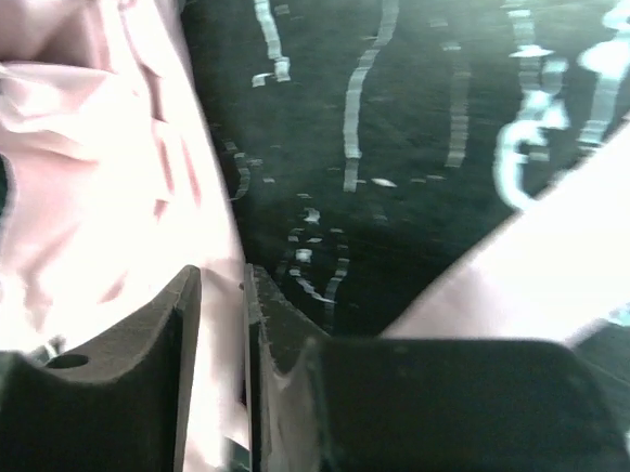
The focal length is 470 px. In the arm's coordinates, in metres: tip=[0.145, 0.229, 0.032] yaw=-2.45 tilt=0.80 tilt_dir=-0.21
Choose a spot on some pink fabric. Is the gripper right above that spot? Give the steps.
Pink fabric: pixel (117, 214)
Where the gripper would land: (232, 268)
Offset right in the picture ~ -0.034 m
Offset up in the picture ~ 0.017 m
Picture right, in the arm's axes = (cos(yaw), sin(yaw)) = (cos(-2.45), sin(-2.45)) = (-0.770, -0.638)
Picture up, in the arm's axes = (-sin(yaw), cos(yaw)) = (0.638, -0.770)
Move = offset right * picture right + offset up * picture up = -0.034 * (-0.770, -0.638) + 0.017 * (0.638, -0.770) = (0.037, 0.009) m
New position = tip + move = (0.145, 0.229) + (0.037, 0.009) = (0.182, 0.238) m
Length of the move = sqrt(0.037**2 + 0.009**2) = 0.038 m
Lined up (within 0.02 m)? 0.038 >= 0.02, so no
